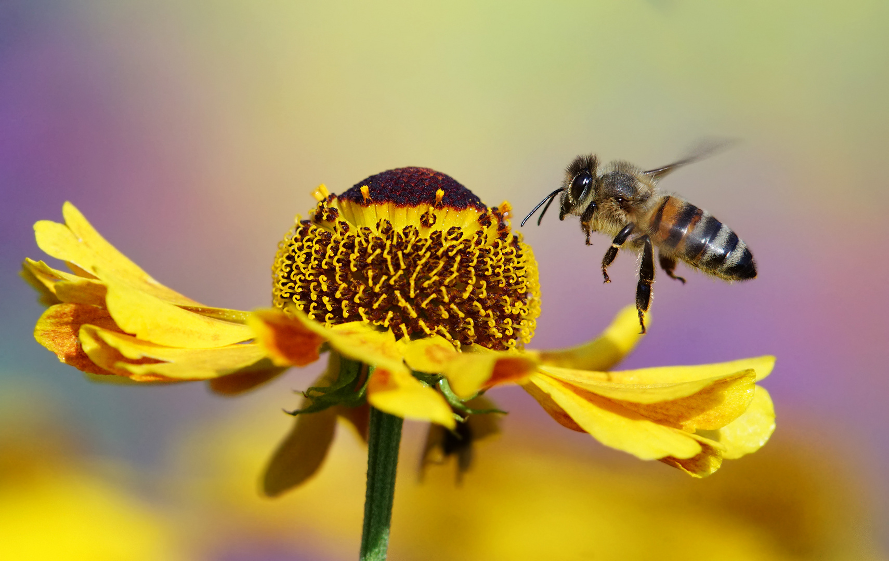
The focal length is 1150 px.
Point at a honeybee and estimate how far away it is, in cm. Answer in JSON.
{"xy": [647, 223], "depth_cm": 7.7}
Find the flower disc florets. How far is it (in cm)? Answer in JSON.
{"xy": [412, 261], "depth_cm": 6.3}
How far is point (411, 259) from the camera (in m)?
0.063
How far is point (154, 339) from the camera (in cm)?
5.7
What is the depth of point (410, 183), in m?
0.065
